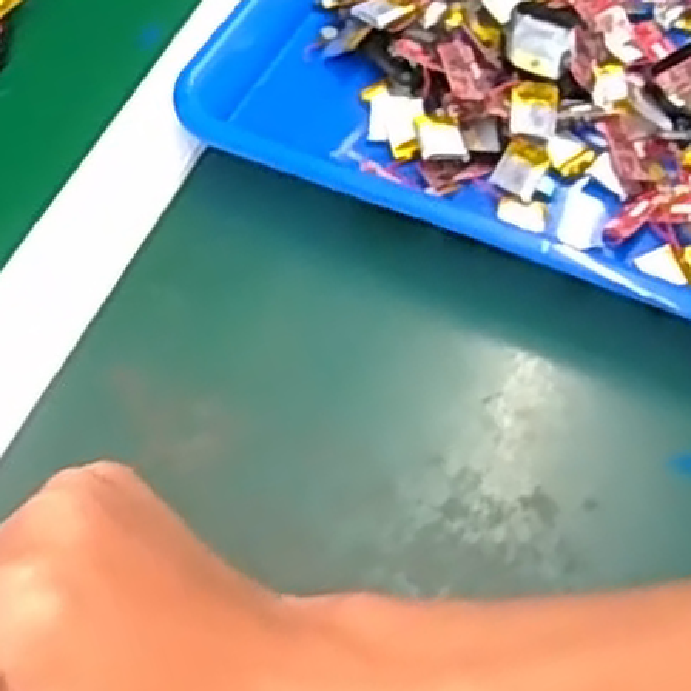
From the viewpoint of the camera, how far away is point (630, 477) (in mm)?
423

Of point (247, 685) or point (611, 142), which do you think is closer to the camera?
point (247, 685)

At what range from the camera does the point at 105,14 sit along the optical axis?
54.3 centimetres

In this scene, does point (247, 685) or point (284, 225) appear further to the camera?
point (284, 225)

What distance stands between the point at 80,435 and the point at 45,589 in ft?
0.433

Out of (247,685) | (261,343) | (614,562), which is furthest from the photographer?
(261,343)

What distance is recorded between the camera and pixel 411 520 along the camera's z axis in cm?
40.3

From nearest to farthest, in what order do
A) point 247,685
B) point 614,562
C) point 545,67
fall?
point 247,685 < point 614,562 < point 545,67

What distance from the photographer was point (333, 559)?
0.393m

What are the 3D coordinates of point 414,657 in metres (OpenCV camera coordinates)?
(0.017, 0.077, 0.322)

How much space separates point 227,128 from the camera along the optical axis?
0.476 meters

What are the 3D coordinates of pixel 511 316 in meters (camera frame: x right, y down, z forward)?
(0.061, -0.011, 0.454)

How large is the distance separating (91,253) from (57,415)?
7.0 cm

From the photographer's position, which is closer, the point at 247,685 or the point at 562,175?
the point at 247,685

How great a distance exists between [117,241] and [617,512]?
205 millimetres

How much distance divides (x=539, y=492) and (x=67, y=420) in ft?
0.522

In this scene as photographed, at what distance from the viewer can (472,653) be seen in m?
0.324

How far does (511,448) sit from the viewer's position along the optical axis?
421 mm

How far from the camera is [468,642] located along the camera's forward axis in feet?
1.074

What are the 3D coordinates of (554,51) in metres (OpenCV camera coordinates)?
(0.090, -0.126, 0.509)

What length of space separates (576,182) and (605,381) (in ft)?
0.286

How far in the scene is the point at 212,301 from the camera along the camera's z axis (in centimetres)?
45.4

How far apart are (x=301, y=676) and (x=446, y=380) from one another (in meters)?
0.149
